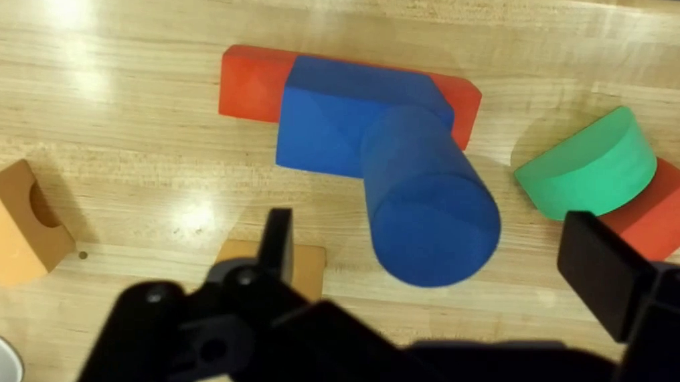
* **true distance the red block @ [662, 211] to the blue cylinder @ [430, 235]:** 237 millimeters
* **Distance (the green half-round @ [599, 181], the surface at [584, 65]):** 74 millimeters
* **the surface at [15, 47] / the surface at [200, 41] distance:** 120 millimeters
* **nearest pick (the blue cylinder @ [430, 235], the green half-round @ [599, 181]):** The blue cylinder
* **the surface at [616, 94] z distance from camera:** 312 millimeters
